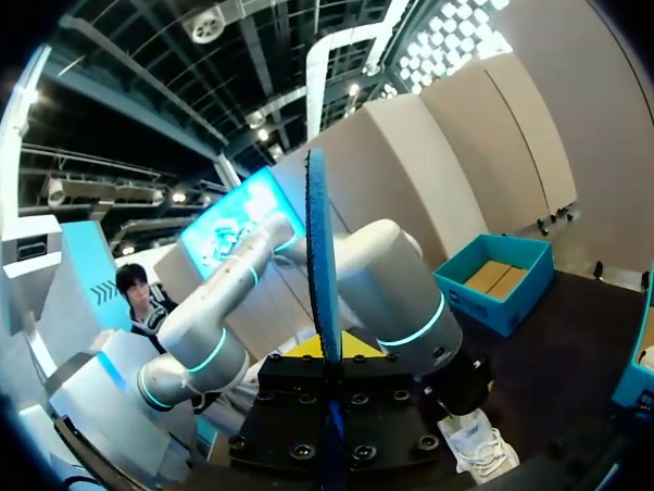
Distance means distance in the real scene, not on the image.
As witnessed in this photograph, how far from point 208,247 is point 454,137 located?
2475 millimetres

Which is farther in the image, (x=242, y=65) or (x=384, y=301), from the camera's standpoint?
(x=242, y=65)

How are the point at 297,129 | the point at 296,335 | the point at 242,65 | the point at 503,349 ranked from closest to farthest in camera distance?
the point at 503,349
the point at 296,335
the point at 242,65
the point at 297,129

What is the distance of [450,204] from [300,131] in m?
6.716

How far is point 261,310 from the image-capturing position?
222.0 cm

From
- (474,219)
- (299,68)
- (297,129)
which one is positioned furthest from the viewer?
(297,129)

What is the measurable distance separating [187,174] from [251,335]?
226.95 inches

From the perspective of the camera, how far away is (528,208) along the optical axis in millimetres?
1608

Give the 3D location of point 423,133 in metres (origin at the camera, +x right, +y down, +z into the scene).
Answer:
(0.850, -1.011, 1.740)

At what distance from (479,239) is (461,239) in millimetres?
1194

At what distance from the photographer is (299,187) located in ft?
6.563

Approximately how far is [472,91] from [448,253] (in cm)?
157.8

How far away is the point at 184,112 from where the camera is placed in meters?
3.988

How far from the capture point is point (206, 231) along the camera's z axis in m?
1.757

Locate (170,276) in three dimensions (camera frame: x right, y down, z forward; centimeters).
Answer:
(-183.4, 35.2, 219.9)

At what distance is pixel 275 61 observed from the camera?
3.994 m

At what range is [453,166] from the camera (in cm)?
185.4

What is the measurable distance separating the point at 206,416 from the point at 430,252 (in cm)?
202.1

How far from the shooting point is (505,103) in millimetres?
1333

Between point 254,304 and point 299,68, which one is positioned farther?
point 299,68

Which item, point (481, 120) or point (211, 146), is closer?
point (481, 120)

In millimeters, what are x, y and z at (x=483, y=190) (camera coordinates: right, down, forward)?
(1556, -556, 1845)

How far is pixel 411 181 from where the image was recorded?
1.664m
